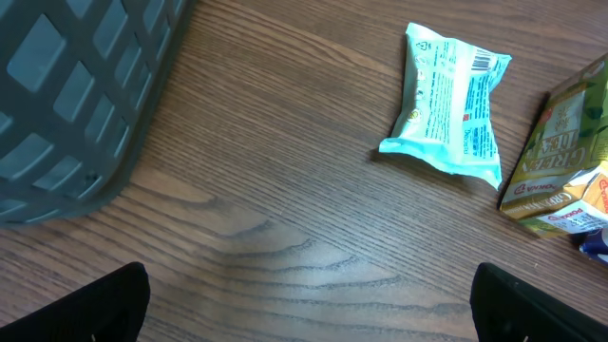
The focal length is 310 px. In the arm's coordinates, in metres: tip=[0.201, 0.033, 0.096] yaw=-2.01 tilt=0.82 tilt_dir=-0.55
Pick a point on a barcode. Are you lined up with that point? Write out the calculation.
Barcode: pixel (486, 61)
Going straight down, the gripper lands at: (284, 284)
Offset right in the picture ≈ 0.153 m
Offset up in the picture ≈ 0.164 m
Picture right, in the arm's axes = (cos(yaw), sin(yaw)) = (cos(-2.01), sin(-2.01)) = (-0.425, -0.905)
Picture up, in the arm's axes = (-sin(yaw), cos(yaw)) = (0.905, -0.425)
Move = offset right × picture right + offset up × picture up = 0.153 × (-0.425, -0.905) + 0.164 × (0.905, -0.425) = (0.083, -0.208) m
New position = tip + move = (0.201, 0.033) + (0.083, -0.208) = (0.284, -0.175) m
Distance to move = √(0.083² + (-0.208)²) = 0.224 m
Lined up (within 0.02 m)? 0.224 ≥ 0.02, so no
